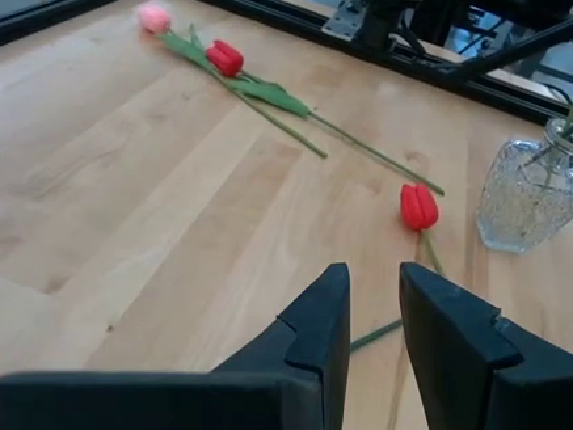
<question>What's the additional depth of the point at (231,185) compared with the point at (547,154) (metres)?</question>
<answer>0.07</answer>
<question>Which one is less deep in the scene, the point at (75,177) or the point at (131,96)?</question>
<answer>point at (75,177)</answer>
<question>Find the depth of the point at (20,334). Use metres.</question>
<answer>0.28</answer>
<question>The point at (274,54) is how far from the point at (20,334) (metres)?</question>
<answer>0.48</answer>
